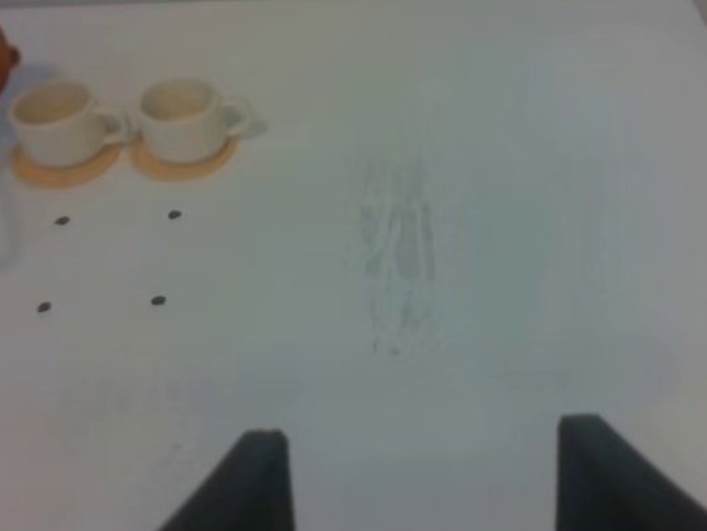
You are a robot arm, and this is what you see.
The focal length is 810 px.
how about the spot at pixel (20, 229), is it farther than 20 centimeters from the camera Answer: yep
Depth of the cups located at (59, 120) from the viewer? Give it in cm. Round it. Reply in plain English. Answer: From where the picture was taken, the cups located at (59, 120) is about 46 centimeters away.
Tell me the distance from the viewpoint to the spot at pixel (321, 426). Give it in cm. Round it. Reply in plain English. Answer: The range from the camera to the spot at pixel (321, 426) is 34 centimeters.
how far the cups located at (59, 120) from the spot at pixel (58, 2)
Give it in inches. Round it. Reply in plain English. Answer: Measured in 3D, the distance from the cups located at (59, 120) to the spot at pixel (58, 2) is 11 inches.
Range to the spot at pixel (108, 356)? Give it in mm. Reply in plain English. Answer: The range from the camera to the spot at pixel (108, 356) is 380 millimeters.
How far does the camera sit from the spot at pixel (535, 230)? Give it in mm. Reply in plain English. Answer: The distance from the camera to the spot at pixel (535, 230) is 420 millimeters.
